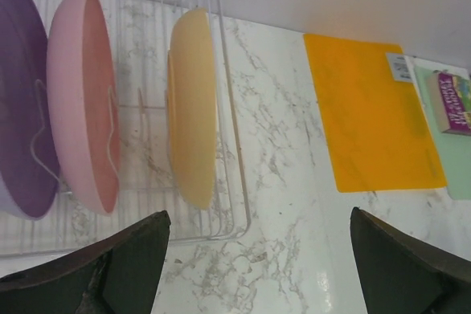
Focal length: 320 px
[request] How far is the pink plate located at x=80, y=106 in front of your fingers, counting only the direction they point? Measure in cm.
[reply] The forward distance from the fingertips along the tool axis to the pink plate located at x=80, y=106 is 8.4 centimetres.
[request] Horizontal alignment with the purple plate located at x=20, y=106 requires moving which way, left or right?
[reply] To grasp the purple plate located at x=20, y=106, the jaws have to slide left.
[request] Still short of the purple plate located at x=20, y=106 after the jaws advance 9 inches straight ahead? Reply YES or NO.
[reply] NO
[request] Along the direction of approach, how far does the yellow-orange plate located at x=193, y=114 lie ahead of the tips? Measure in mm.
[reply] For the fingertips to be even with the yellow-orange plate located at x=193, y=114, the arm must advance 111 millimetres.
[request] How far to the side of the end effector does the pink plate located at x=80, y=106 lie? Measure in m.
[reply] Measured sideways from the fingers, the position of the pink plate located at x=80, y=106 is 0.115 metres to the left.
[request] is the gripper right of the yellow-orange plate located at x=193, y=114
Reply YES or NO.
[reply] YES
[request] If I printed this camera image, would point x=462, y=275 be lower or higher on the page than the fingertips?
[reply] Point x=462, y=275 is lower in the camera image.
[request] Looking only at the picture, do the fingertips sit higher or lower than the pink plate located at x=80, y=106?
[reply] The fingertips are lower in the picture.
